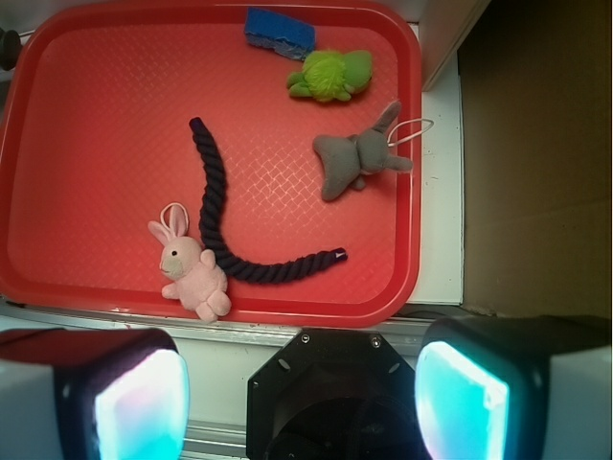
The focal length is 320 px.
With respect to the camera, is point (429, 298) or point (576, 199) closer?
point (576, 199)

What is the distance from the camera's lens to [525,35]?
7.95 inches

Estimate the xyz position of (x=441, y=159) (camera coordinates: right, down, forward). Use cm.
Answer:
(14.1, -7.0, 29.2)

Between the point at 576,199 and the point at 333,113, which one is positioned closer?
the point at 576,199

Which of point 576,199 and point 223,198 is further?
point 223,198

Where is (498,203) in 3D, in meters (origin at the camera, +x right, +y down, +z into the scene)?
(0.161, -0.024, 0.238)

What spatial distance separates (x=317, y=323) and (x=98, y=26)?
370 millimetres

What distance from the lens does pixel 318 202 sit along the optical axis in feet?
0.93

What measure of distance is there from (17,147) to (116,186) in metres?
0.12

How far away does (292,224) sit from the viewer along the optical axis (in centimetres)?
28.3

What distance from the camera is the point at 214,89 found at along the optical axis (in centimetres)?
29.7

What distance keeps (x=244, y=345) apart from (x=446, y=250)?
7.96 inches

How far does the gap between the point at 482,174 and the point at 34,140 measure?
0.42 meters

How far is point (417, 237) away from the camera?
27.0 centimetres

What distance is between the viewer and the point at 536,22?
0.19m

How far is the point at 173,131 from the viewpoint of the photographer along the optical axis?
0.29 metres

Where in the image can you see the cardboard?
(537, 153)

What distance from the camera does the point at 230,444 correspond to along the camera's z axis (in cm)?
27.2
